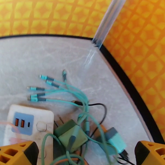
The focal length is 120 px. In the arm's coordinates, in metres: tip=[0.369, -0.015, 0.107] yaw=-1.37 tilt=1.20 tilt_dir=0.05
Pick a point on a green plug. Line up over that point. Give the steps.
Green plug: pixel (70, 135)
Where the gripper would land: (75, 151)
Gap right in the image ≈ -0.003 m
Gap up in the image ≈ 0.024 m
Image right, in the arm's axes = (cos(yaw), sin(yaw)) = (cos(-1.37), sin(-1.37)) = (0.199, -0.980)
Image up, in the arm's axes = (-sin(yaw), cos(yaw)) = (0.980, 0.199)
Move = gap right × image right + gap up × image up = -0.003 × (0.199, -0.980) + 0.024 × (0.980, 0.199) = (0.023, 0.008) m
New position = tip + move = (0.369, -0.015) + (0.023, 0.008) = (0.392, -0.007) m
Length of the move = √(0.023² + 0.008²) = 0.024 m
Lined up already (within 0.02 m)? 0.024 ≥ 0.02, so no
